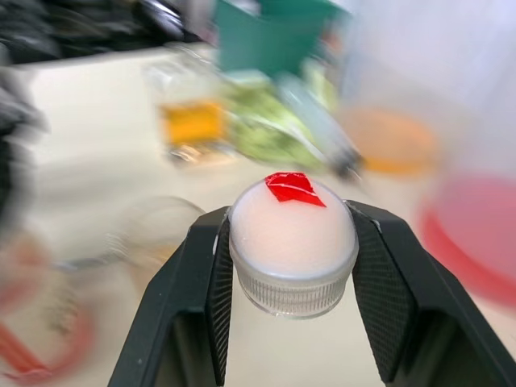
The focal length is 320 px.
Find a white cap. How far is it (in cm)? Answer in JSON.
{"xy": [293, 245], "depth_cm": 7.6}
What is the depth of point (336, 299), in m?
0.08
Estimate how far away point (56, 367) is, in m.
0.22
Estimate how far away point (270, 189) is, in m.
0.09
